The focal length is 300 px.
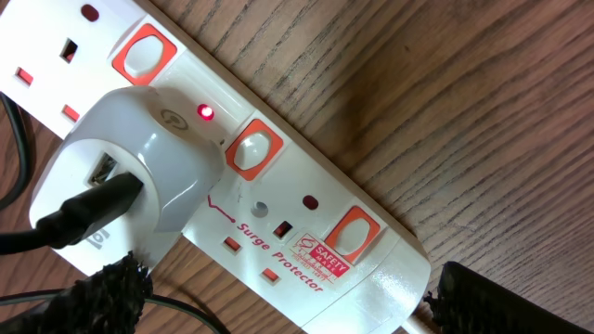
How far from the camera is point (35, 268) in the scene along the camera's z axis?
7.30 inches

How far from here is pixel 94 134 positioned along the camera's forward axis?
86 millimetres

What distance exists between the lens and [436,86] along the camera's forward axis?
4.91 inches

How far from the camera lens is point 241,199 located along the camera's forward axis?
4.85 inches

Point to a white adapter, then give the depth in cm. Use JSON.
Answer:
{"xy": [169, 153], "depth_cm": 8.7}

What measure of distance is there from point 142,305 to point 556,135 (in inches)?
6.70

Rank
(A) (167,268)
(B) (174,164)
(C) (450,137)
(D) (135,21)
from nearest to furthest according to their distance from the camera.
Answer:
(B) (174,164) < (D) (135,21) < (C) (450,137) < (A) (167,268)

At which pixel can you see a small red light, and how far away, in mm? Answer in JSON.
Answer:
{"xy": [205, 113], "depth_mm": 115}

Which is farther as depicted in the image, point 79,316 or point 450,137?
point 450,137

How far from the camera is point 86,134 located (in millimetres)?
86

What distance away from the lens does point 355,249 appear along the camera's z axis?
4.91 inches

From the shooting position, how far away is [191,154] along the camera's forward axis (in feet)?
0.296

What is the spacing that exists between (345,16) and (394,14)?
0.063ft

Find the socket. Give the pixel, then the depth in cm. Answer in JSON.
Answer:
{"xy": [306, 231], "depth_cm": 12.4}

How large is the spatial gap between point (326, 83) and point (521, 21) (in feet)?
0.253

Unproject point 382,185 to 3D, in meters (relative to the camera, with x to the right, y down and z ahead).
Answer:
(0.041, 0.009, 0.141)

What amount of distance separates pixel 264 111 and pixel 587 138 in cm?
13.4

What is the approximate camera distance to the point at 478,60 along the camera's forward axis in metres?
0.120

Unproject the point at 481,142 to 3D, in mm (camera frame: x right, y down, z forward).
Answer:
(81, -10, 130)

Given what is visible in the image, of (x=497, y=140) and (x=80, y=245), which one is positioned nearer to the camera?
(x=80, y=245)
